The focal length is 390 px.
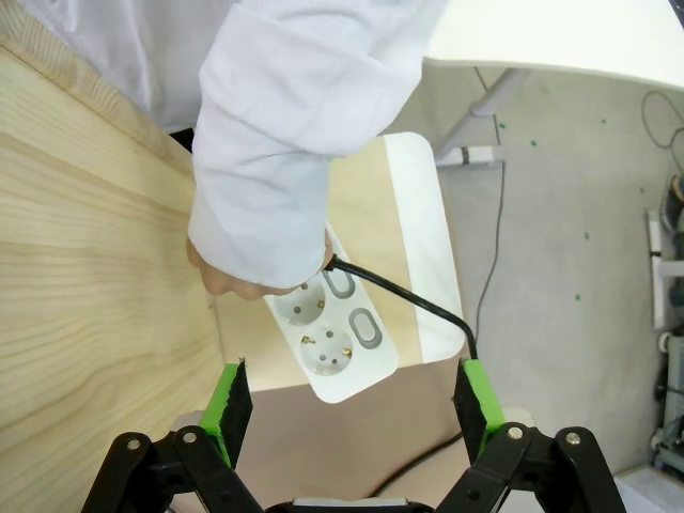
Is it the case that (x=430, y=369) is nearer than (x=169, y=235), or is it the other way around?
(x=169, y=235)

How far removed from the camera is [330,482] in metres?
0.365

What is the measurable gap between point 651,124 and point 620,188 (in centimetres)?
47.8

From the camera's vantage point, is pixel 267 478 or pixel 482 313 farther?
pixel 482 313

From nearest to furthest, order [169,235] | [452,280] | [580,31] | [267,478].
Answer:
[169,235] < [452,280] < [267,478] < [580,31]

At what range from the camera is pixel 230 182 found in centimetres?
18.0

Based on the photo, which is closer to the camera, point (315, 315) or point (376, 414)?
point (315, 315)

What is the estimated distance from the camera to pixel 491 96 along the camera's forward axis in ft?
2.484

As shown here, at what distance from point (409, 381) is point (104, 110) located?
342 mm

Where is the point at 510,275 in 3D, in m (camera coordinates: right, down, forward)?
(0.614, 0.041, 1.335)

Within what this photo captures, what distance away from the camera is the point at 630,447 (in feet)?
4.354

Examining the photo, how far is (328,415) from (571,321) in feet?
4.369

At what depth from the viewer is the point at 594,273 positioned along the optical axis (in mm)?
1345

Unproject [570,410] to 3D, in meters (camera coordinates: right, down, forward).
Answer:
(0.931, 0.601, 1.320)

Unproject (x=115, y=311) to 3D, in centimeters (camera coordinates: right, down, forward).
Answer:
(-10.6, 2.2, 15.9)

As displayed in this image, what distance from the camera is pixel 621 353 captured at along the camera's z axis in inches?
52.63

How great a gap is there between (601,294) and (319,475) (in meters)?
1.462

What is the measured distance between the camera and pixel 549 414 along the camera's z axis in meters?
1.317

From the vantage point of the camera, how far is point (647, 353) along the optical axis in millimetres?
1341

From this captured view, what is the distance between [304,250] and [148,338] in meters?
0.099

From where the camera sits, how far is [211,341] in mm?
296

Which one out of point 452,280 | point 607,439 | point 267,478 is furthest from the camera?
point 607,439

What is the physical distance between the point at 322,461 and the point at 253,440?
7.3 cm
